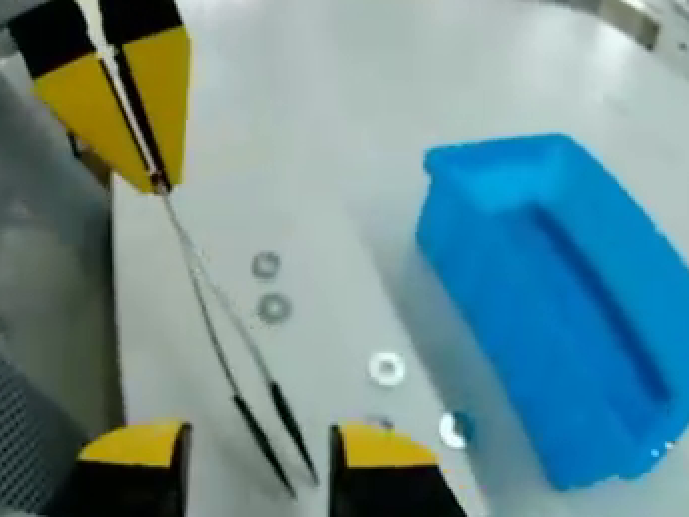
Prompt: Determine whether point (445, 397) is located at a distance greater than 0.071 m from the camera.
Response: Yes.

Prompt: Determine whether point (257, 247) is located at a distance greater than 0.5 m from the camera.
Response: No.

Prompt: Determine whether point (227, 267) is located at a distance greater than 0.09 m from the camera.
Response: Yes.

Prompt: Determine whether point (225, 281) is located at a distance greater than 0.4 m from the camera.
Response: No.

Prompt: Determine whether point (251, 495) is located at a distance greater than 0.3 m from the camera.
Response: No.

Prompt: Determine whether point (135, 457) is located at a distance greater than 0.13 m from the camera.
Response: No.

